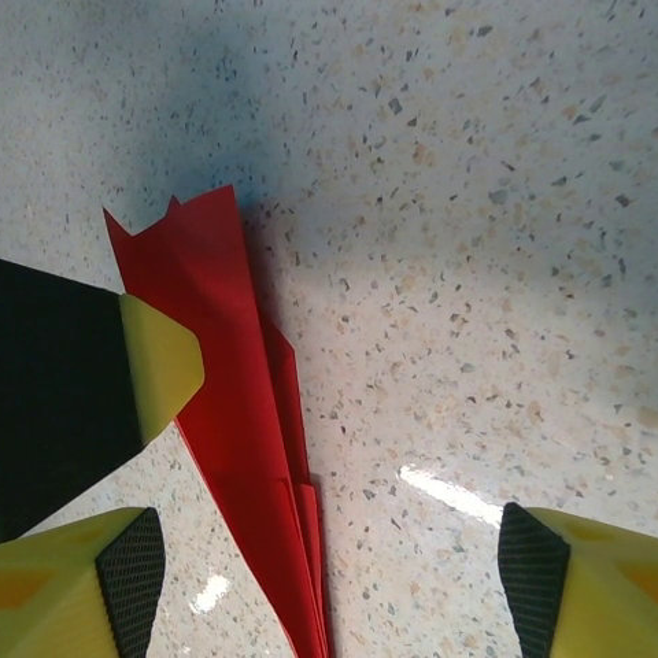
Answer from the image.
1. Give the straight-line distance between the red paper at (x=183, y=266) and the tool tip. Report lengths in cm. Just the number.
13.9
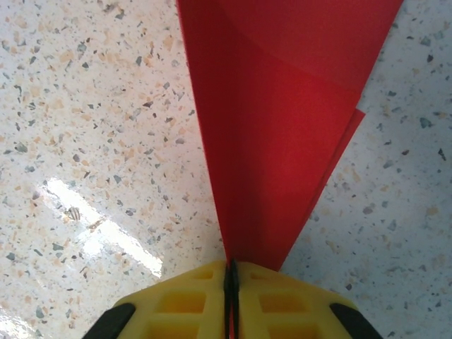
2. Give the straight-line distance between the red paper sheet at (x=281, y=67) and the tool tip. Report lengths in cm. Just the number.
7.2
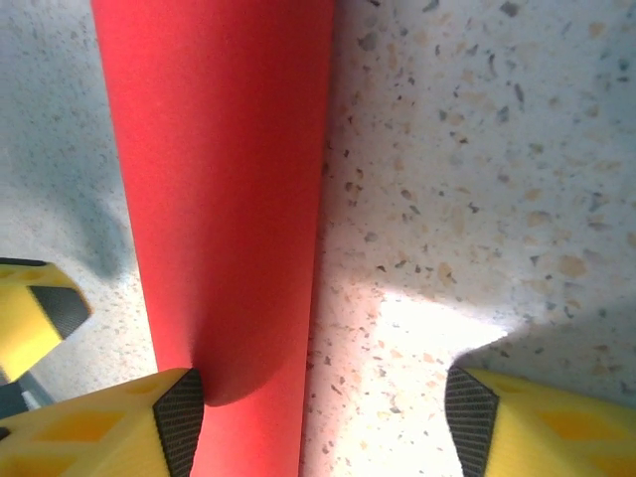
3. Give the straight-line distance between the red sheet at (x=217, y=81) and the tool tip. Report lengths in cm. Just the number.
7.0
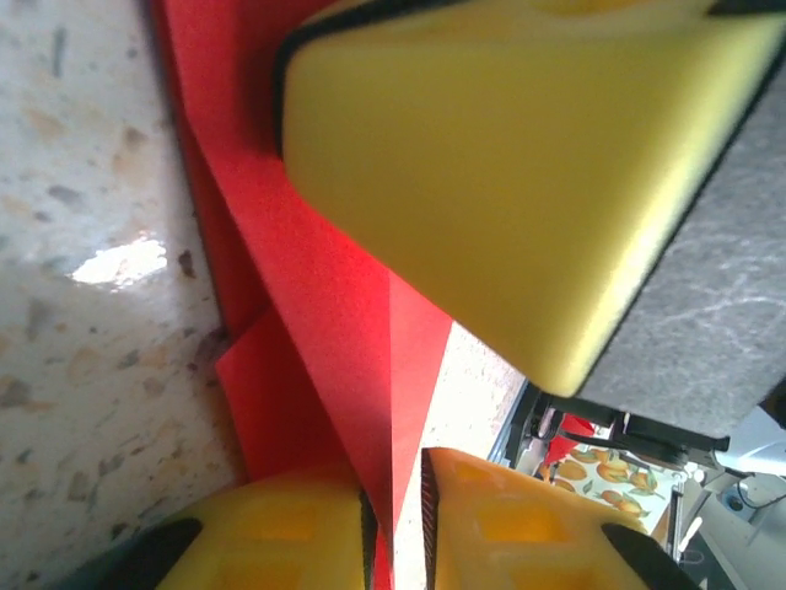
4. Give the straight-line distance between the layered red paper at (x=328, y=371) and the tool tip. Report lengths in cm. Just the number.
3.3
